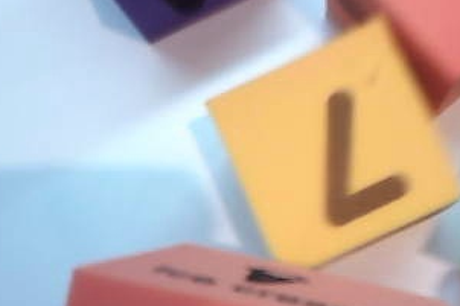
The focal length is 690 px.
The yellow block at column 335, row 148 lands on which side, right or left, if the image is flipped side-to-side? left
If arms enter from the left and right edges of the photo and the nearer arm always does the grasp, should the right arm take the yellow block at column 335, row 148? yes
